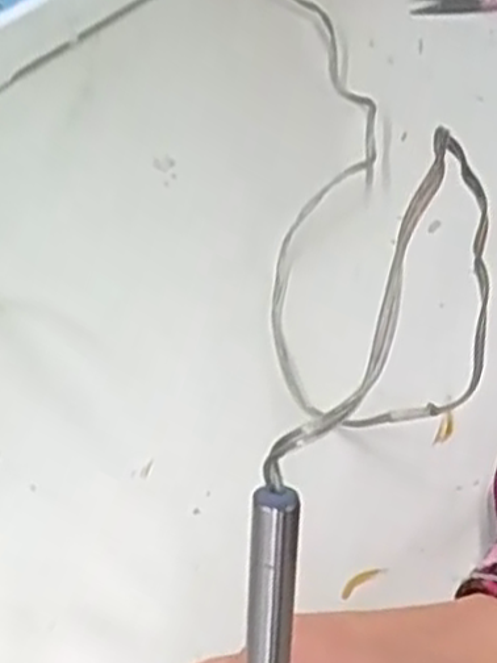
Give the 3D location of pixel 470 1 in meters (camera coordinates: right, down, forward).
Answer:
(0.115, -0.167, 0.499)

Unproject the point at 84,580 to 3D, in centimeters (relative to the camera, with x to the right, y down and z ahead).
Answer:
(-5.3, 8.1, 30.4)

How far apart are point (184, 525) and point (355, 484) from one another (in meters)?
0.059

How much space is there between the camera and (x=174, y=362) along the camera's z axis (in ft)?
1.197

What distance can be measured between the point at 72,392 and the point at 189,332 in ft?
0.166

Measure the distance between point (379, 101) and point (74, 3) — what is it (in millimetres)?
180

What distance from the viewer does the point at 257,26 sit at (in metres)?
0.523

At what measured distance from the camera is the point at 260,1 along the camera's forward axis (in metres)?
0.533

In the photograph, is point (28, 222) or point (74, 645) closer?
point (74, 645)

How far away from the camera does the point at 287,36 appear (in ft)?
1.682

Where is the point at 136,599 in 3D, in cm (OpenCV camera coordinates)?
(-3.6, 8.6, 29.7)

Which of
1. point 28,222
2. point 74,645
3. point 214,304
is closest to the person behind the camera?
point 74,645

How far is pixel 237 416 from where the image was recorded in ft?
1.115

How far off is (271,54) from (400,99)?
89 millimetres

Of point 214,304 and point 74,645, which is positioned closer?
point 74,645

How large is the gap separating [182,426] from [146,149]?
0.170 metres

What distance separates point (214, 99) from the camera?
48.4 centimetres

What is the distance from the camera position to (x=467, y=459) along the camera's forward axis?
1.010 ft

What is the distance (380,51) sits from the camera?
1.581 ft

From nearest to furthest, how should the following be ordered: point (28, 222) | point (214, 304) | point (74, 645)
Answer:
point (74, 645) < point (214, 304) < point (28, 222)

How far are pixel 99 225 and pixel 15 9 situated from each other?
0.463 feet

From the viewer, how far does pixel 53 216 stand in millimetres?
440
